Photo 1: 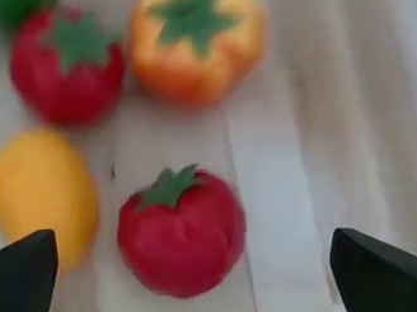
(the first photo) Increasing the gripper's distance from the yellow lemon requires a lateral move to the right.
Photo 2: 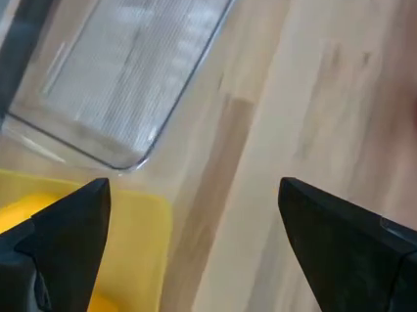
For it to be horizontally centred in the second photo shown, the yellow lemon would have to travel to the right.
